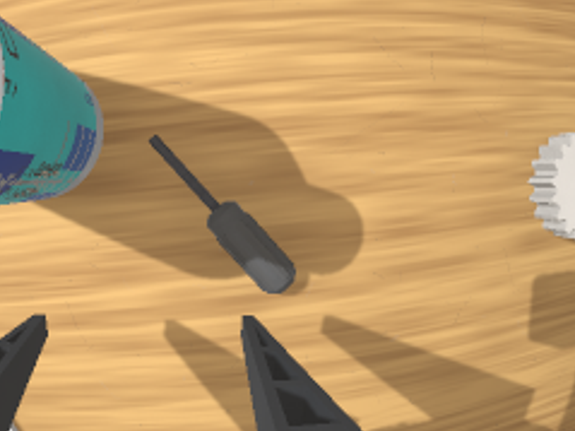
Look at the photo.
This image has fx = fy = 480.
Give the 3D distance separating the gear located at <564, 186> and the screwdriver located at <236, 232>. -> 17.1 cm.
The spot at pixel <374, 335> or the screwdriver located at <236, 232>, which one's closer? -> The screwdriver located at <236, 232>.
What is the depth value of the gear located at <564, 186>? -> 22.4 cm.
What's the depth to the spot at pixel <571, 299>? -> 25.4 cm.
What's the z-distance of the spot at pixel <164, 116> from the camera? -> 20.8 cm.
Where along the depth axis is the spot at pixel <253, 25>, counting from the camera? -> 21.2 cm.
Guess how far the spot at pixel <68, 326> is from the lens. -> 20.8 cm.
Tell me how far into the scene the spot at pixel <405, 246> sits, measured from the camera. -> 23.2 cm.
